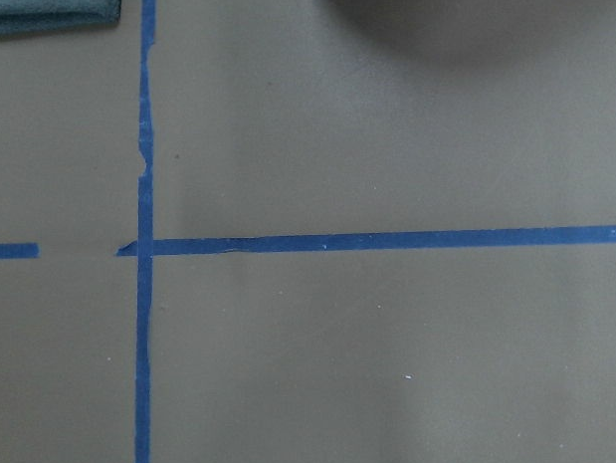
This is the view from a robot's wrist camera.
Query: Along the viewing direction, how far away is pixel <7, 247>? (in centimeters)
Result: Roughly 30.1 cm.
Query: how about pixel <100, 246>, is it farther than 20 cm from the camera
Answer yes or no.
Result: Yes.
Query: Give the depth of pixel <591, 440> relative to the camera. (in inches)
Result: Approximately 10.0 in.
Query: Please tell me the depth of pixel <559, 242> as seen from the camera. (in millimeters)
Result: Its depth is about 263 mm.
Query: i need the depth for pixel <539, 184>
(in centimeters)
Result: Its depth is about 26.6 cm.
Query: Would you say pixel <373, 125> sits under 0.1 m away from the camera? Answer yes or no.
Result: No.
